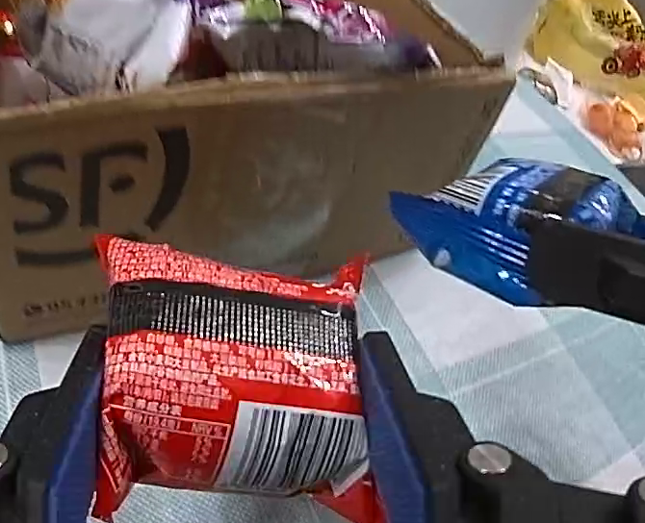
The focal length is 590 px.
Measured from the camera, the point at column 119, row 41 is 18.3 cm away.
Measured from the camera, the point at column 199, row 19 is 18.9 cm away.
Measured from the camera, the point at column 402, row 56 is 19.5 cm away.
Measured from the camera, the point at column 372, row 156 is 21.6 cm away.
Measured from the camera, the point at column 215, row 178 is 18.5 cm away.
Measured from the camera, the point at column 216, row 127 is 16.9 cm away.
